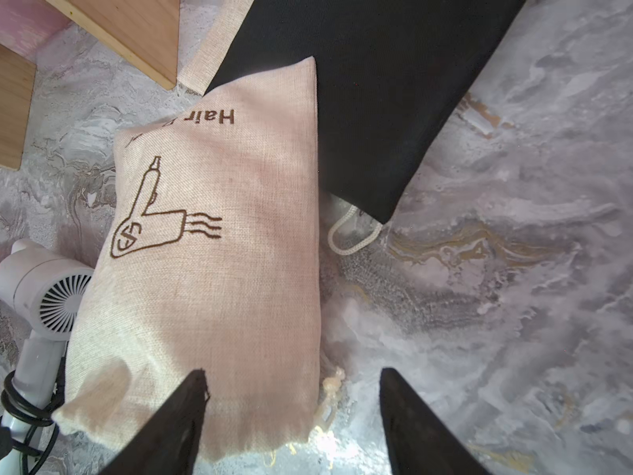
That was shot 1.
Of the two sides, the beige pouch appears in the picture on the left.
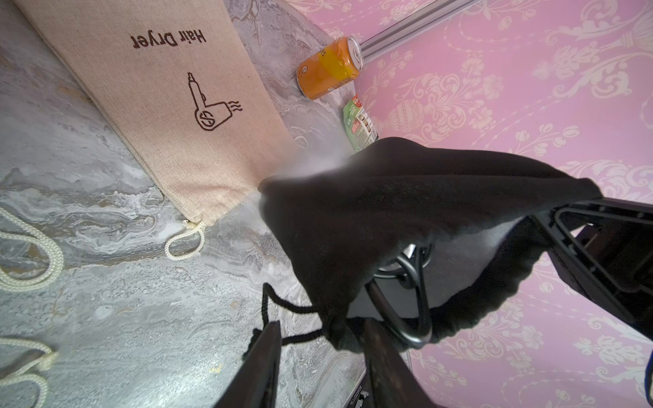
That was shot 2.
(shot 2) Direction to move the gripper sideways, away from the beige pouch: right.
